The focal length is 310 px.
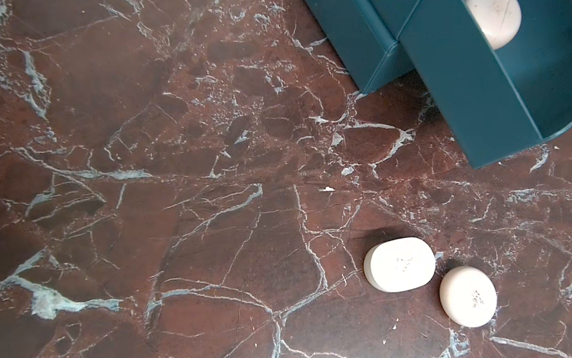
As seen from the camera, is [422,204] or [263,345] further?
[422,204]

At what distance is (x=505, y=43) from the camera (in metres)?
0.246

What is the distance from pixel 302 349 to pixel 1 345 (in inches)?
9.19

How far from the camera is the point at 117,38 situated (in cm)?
31.4

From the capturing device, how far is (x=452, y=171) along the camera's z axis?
31.6cm

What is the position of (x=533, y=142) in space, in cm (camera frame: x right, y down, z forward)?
(14.7, -2.0, 18.2)

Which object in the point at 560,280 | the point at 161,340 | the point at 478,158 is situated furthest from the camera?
the point at 560,280

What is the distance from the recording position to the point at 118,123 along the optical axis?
0.290 meters

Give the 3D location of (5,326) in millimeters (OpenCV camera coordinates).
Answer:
(-217, 108, 235)

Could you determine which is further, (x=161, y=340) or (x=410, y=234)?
(x=410, y=234)

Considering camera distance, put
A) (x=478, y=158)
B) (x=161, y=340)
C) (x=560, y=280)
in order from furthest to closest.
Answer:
(x=560, y=280) → (x=161, y=340) → (x=478, y=158)

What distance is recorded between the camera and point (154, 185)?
278 millimetres

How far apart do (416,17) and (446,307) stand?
22.1cm

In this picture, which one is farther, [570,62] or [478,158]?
[570,62]

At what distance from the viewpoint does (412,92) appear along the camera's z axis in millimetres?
337

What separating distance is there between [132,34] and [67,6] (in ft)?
0.220

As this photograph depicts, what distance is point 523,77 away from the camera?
0.259 m

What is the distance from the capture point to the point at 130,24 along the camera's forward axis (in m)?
0.320

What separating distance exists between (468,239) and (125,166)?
0.330 meters

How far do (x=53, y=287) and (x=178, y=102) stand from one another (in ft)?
0.592

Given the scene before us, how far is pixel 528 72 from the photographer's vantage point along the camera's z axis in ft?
0.857

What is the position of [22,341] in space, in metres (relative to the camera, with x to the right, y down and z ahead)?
(-0.204, 0.118, 0.233)

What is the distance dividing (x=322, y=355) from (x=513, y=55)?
0.285 meters
